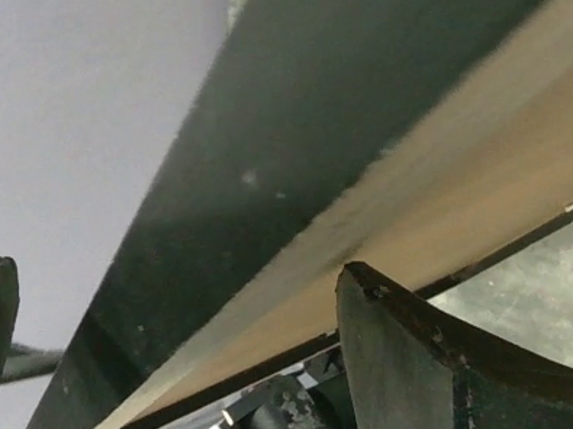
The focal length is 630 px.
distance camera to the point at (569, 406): 6.1 centimetres.
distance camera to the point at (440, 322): 10.5 centimetres.
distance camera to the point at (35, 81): 59.1 centimetres.
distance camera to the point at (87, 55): 61.3 centimetres.
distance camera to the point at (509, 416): 7.0 centimetres.
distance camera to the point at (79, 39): 60.2 centimetres.
